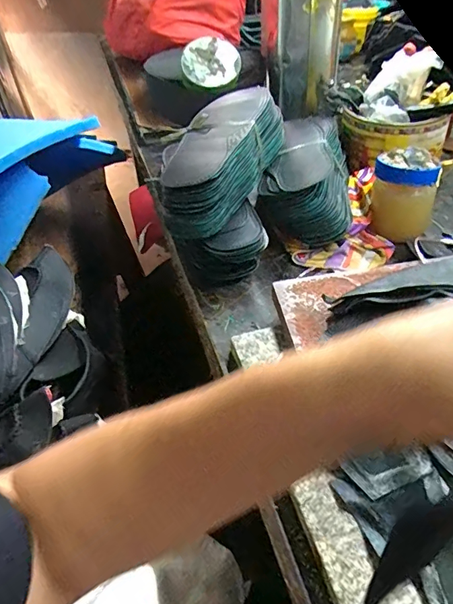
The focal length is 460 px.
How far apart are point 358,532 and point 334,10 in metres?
0.791

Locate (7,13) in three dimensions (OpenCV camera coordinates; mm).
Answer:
(-1008, -1329, 2119)

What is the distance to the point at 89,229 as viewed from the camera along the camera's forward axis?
116.5cm

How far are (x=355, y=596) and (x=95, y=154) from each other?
0.916m

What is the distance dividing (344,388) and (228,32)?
113.5cm

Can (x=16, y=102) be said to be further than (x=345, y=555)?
Yes

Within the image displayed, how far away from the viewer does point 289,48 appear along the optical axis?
0.796 m

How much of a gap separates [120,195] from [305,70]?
1.673 metres

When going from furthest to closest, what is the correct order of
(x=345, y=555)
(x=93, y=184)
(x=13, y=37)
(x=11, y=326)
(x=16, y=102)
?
(x=16, y=102)
(x=13, y=37)
(x=93, y=184)
(x=11, y=326)
(x=345, y=555)

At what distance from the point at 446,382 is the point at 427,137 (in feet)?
1.894

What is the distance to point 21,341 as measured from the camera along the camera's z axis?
720mm

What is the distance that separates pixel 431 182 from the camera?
551 mm

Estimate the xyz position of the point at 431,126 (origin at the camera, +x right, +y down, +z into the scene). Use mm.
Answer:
(279, -239, 629)

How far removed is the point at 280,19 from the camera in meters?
0.767

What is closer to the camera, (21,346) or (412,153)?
(412,153)

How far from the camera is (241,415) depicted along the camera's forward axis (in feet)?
0.638

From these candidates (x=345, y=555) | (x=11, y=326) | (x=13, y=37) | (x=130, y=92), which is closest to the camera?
(x=345, y=555)

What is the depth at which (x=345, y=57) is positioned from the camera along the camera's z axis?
3.862 feet

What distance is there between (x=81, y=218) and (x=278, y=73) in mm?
611

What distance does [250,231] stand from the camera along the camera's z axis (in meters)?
0.528

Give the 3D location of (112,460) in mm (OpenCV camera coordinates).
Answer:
(-58, 81, 231)

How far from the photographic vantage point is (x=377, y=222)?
22.92 inches

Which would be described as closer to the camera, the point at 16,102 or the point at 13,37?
the point at 13,37
